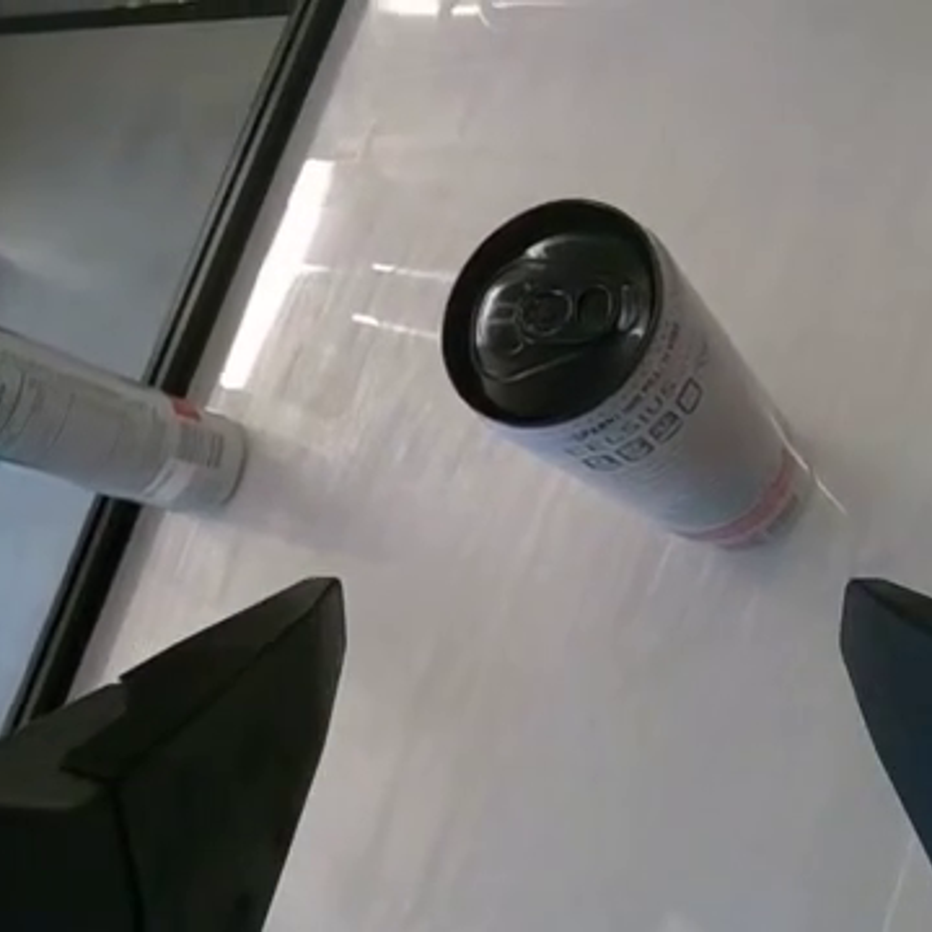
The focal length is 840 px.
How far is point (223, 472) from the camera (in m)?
0.435
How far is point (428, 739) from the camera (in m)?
0.356
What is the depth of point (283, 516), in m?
0.428
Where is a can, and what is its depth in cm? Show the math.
Location: (594, 363)
Edges: (555, 461), (705, 311)
Apparent span = sqrt((705 - 555)^2 + (461 - 311)^2) = 212 px
True span: about 4.9 cm
Depth = focal length * true span / apparent span = 840 * 4.9 / 212 = 19.4 cm
